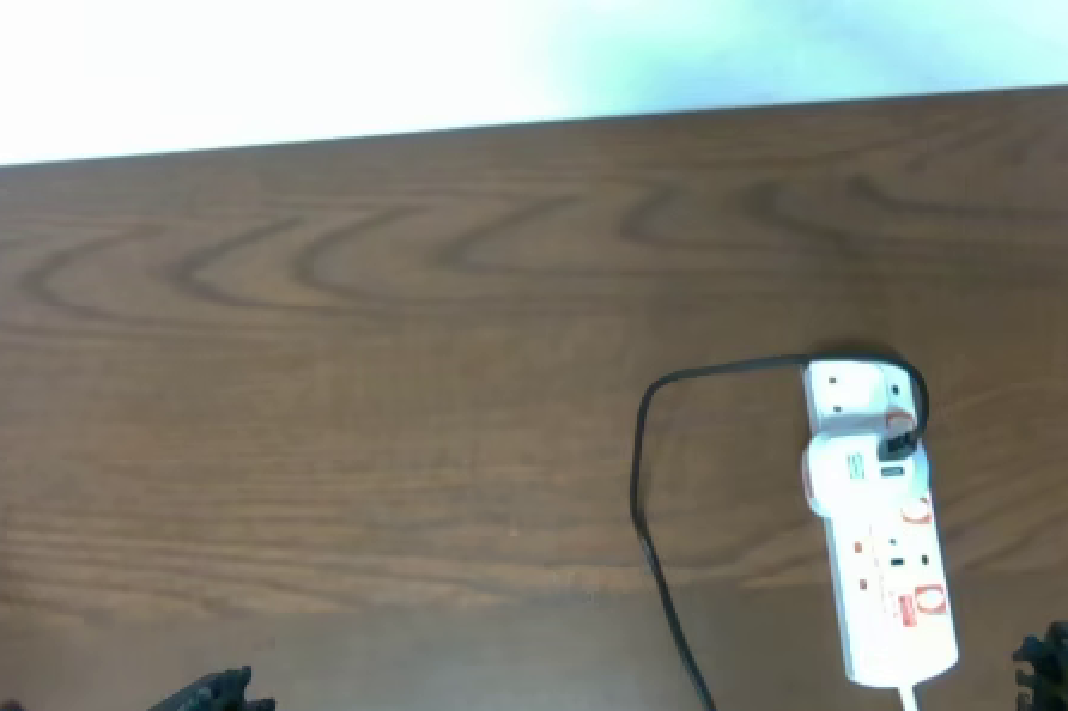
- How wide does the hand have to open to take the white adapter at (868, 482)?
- 6.6 centimeters
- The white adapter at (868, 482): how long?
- 20.1 centimeters
